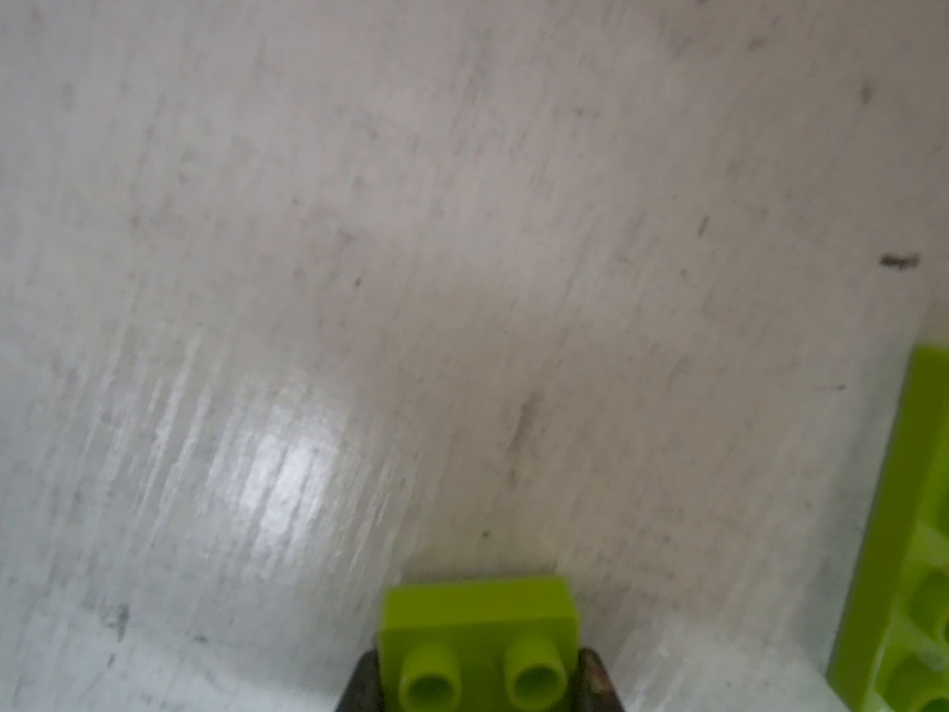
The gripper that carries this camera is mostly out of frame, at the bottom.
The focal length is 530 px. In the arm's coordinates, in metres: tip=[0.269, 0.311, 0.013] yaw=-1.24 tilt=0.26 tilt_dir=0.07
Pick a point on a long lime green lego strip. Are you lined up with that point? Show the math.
Long lime green lego strip: at (479, 621)
Going straight down, the gripper lands at: (482, 688)
Offset right in the picture ≈ -0.001 m
Offset up in the picture ≈ 0.017 m
Picture right, in the arm's axes = (cos(yaw), sin(yaw)) = (cos(-1.24), sin(-1.24)) = (0.325, -0.946)
Picture up, in the arm's axes = (-sin(yaw), cos(yaw)) = (0.946, 0.325)
Move = offset right * picture right + offset up * picture up = -0.001 * (0.325, -0.946) + 0.017 * (0.946, 0.325) = (0.016, 0.006) m
Target = tip + move = (0.269, 0.311) + (0.016, 0.006) = (0.285, 0.317) m
Length of the move = sqrt(0.016^2 + 0.006^2) = 0.017 m
Lined up (within 0.02 m)? 0.017 < 0.02, so yes
